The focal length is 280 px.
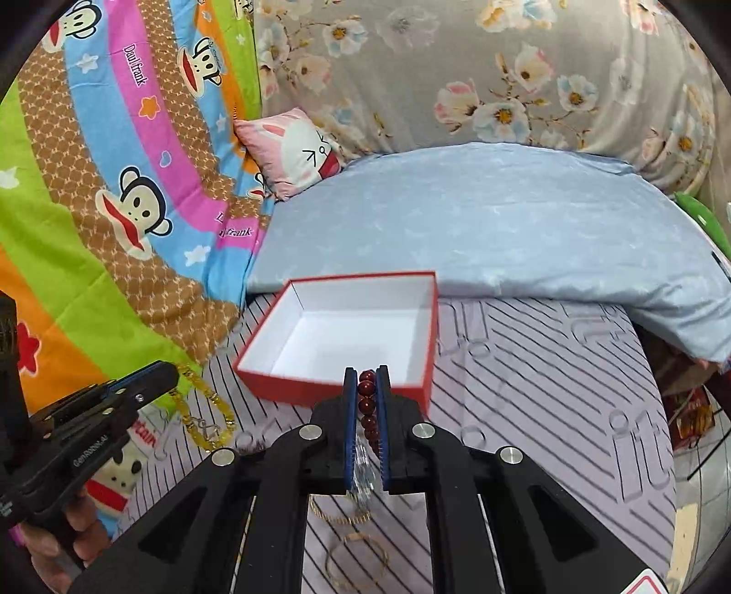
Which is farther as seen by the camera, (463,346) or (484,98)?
(484,98)

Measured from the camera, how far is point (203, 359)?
476 millimetres

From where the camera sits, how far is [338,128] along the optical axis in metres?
0.99

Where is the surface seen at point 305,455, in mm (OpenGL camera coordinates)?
(-16, -39, -67)

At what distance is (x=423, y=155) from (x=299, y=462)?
1085 millimetres

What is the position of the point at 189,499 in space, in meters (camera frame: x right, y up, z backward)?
(-0.041, -0.045, -0.045)

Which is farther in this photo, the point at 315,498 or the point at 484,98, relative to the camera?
the point at 484,98

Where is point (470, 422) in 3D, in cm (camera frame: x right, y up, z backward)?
(10.8, -12.0, -26.5)

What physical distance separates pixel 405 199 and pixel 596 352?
21.50 inches

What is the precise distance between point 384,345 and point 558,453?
257 mm

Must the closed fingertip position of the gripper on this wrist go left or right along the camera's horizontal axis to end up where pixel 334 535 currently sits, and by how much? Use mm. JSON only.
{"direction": "left", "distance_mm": 32}

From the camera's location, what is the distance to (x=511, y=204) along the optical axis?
1.793 ft

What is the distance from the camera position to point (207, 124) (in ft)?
1.92

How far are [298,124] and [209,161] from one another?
424mm

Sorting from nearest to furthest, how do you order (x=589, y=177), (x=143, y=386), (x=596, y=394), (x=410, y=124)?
(x=143, y=386) < (x=596, y=394) < (x=589, y=177) < (x=410, y=124)

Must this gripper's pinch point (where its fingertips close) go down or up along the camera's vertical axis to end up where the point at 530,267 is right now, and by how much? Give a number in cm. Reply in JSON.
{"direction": "up", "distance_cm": 9.8}

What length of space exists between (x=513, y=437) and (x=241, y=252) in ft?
1.96

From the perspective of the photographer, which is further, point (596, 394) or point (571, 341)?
point (571, 341)

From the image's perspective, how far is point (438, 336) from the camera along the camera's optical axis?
1.207 ft

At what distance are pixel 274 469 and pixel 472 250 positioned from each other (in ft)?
1.48

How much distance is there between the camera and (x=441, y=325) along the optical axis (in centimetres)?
38.1

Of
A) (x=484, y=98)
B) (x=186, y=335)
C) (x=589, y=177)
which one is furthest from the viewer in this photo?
(x=484, y=98)

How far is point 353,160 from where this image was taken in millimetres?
1072

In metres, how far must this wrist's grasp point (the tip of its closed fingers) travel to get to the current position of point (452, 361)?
0.23

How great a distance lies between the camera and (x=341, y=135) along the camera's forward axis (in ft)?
3.33

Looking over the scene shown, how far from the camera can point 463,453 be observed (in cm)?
6.2

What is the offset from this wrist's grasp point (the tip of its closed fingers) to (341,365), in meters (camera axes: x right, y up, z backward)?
(-0.035, -0.040, -0.239)
